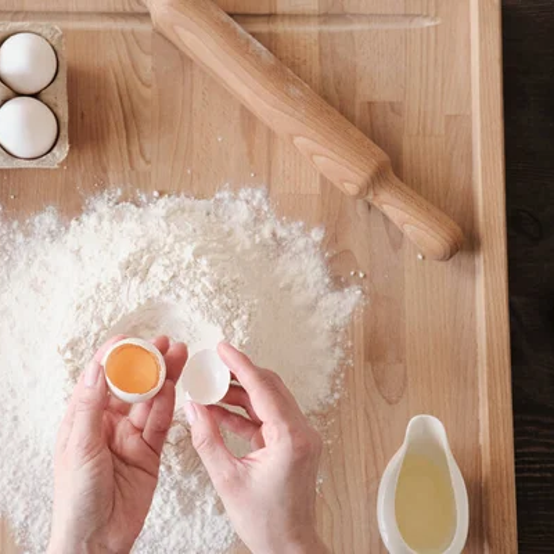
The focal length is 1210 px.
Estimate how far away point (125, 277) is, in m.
0.832
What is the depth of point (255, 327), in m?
0.838
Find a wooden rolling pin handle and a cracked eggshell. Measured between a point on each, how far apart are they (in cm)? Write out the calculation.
Wooden rolling pin handle: at (416, 218), depth: about 85.4 cm
Cracked eggshell: at (135, 395), depth: about 76.2 cm
Difference in the image plane: about 22.9 cm
Depth difference = 85.4 - 76.2 = 9.2 cm
Total distance = sqrt(difference in the image plane^2 + depth difference^2) = sqrt(22.9^2 + 9.2^2) = 24.7 cm
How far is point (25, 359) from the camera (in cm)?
86.2
